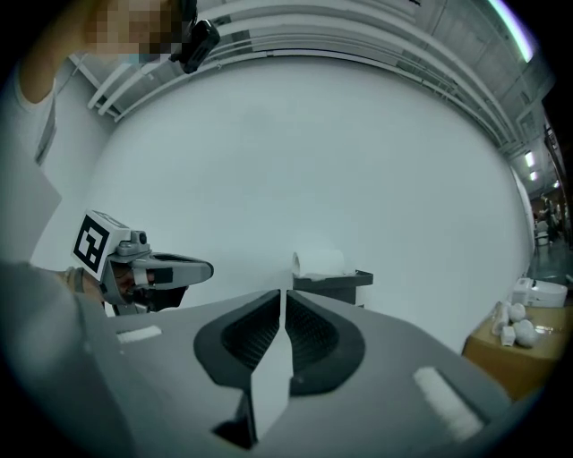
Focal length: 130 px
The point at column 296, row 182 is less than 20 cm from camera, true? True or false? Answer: false
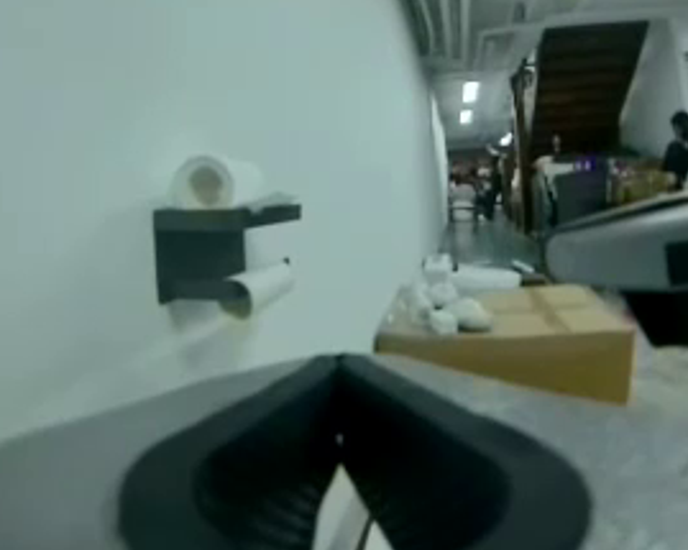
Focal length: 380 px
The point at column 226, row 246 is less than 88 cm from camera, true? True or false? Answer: true
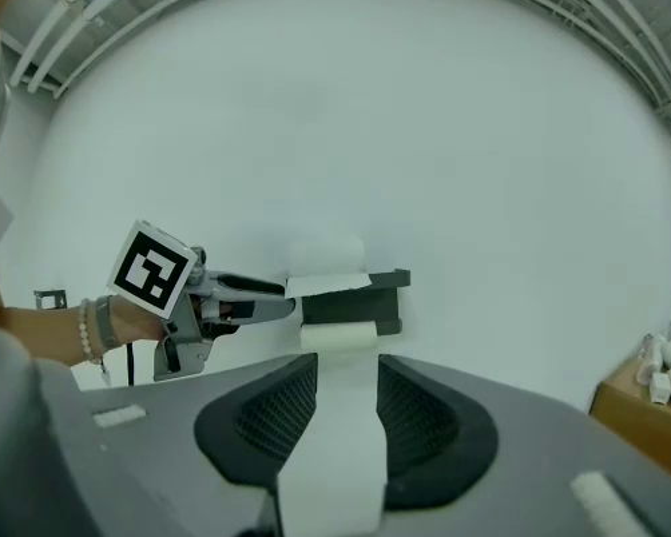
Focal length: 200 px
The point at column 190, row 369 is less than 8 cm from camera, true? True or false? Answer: false
